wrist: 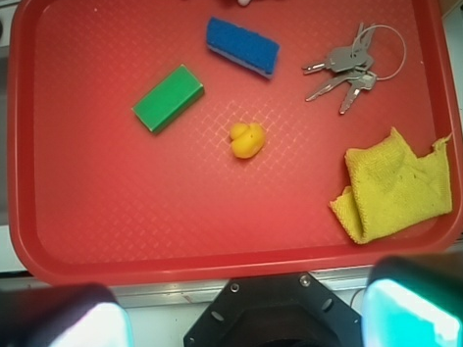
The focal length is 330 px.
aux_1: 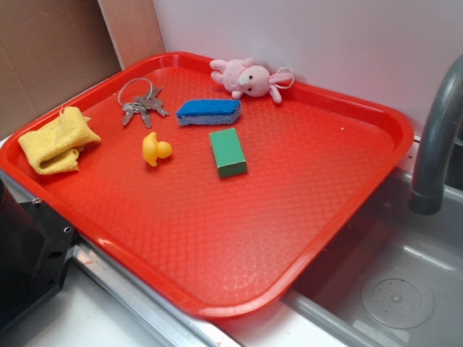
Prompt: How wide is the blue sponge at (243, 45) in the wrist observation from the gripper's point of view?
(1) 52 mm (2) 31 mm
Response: 2

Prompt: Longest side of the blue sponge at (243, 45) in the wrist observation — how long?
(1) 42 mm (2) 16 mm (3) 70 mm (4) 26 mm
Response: 3

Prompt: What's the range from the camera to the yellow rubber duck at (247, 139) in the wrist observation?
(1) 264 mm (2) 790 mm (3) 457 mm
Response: 1

